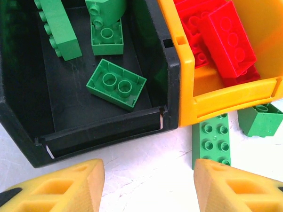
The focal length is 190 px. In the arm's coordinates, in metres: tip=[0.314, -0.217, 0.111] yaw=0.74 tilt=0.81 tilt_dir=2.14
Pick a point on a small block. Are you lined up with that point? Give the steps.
Small block: at (261, 119)
Going straight down, the gripper lands at: (132, 167)
Offset right in the picture: about 0.128 m
Offset up in the picture: about 0.045 m
Picture right, in the arm's axes = (cos(yaw), sin(yaw)) = (cos(0.74), sin(0.74)) = (0.738, 0.674)
Picture up, in the arm's axes = (-sin(yaw), cos(yaw)) = (-0.674, 0.738)
Move = offset right * picture right + offset up * picture up = 0.128 * (0.738, 0.674) + 0.045 * (-0.674, 0.738) = (0.064, 0.119) m
New position = tip + move = (0.314, -0.217) + (0.064, 0.119) = (0.378, -0.098) m
Length of the move = sqrt(0.064^2 + 0.119^2) = 0.135 m
Lined up (within 0.02 m)? 0.135 >= 0.02, so no
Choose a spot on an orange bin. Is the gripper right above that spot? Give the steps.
Orange bin: at (235, 97)
Going straight down, the gripper lands at: (132, 167)
Offset right in the picture: about 0.091 m
Offset up in the picture: about 0.061 m
Picture right, in the arm's axes = (cos(yaw), sin(yaw)) = (cos(0.74), sin(0.74)) = (0.738, 0.674)
Picture up, in the arm's axes = (-sin(yaw), cos(yaw)) = (-0.674, 0.738)
Move = offset right * picture right + offset up * picture up = 0.091 * (0.738, 0.674) + 0.061 * (-0.674, 0.738) = (0.026, 0.106) m
New position = tip + move = (0.314, -0.217) + (0.026, 0.106) = (0.340, -0.111) m
Length of the move = sqrt(0.026^2 + 0.106^2) = 0.109 m
Lined up (within 0.02 m)? 0.109 >= 0.02, so no
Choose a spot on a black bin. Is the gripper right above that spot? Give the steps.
Black bin: at (109, 132)
Going straight down, the gripper lands at: (132, 167)
Offset right in the picture: about -0.022 m
Offset up in the picture: about 0.027 m
Picture right, in the arm's axes = (cos(yaw), sin(yaw)) = (cos(0.74), sin(0.74)) = (0.738, 0.674)
Picture up, in the arm's axes = (-sin(yaw), cos(yaw)) = (-0.674, 0.738)
Move = offset right * picture right + offset up * picture up = -0.022 * (0.738, 0.674) + 0.027 * (-0.674, 0.738) = (-0.034, 0.005) m
New position = tip + move = (0.314, -0.217) + (-0.034, 0.005) = (0.280, -0.212) m
Length of the move = sqrt((-0.034)^2 + 0.005^2) = 0.034 m
Lined up (within 0.02 m)? 0.034 >= 0.02, so no
